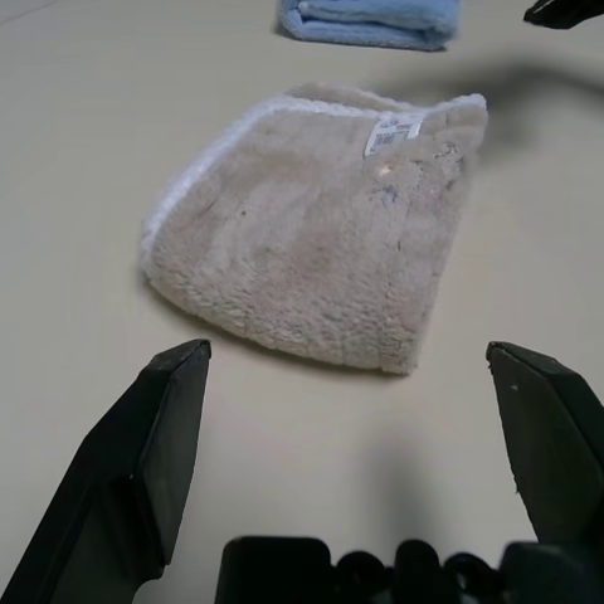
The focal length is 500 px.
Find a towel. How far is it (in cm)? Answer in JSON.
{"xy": [320, 269], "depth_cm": 19.3}
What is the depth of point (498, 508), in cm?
17.0
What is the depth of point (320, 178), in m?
0.224
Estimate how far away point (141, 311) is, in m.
0.215
